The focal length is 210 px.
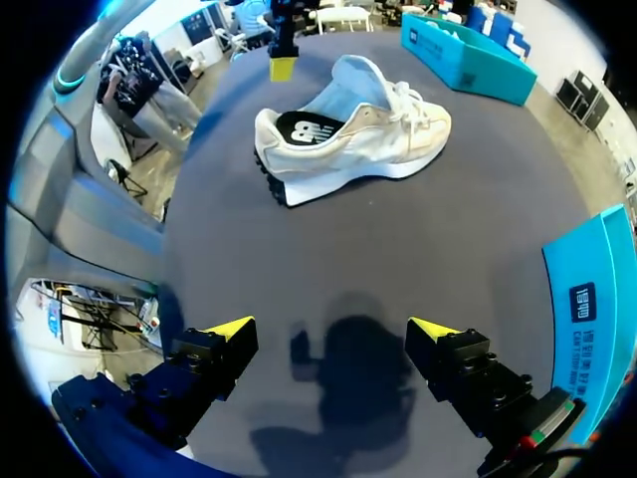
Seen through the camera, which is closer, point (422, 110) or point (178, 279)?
point (422, 110)

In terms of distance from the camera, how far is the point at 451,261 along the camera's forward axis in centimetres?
23.0

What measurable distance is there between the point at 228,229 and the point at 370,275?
0.677 ft

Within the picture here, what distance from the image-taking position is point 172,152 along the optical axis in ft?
4.066

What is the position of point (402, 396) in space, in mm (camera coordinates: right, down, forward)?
(82, 176, 187)

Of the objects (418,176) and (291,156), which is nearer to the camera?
(291,156)

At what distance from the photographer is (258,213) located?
0.278m

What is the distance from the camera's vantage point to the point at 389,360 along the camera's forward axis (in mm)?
204

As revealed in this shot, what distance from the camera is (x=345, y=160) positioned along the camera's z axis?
0.716ft

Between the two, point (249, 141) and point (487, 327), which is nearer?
point (487, 327)

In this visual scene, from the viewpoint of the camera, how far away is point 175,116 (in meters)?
1.078

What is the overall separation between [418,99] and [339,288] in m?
0.263

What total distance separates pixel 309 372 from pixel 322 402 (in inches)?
1.68

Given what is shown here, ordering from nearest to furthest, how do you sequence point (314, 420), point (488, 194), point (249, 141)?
point (314, 420), point (488, 194), point (249, 141)

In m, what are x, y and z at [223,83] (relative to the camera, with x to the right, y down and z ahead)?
(-0.355, -0.528, 0.460)

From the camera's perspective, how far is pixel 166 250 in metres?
0.281

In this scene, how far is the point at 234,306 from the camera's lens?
24.1 centimetres

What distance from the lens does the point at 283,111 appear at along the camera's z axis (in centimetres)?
35.0

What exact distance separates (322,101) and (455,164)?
0.219m

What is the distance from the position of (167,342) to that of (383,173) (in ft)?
1.358

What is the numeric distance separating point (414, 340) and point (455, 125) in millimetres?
392

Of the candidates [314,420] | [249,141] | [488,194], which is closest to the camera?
[314,420]

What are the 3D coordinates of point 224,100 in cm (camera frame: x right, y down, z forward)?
(-29.2, -39.2, 41.0)
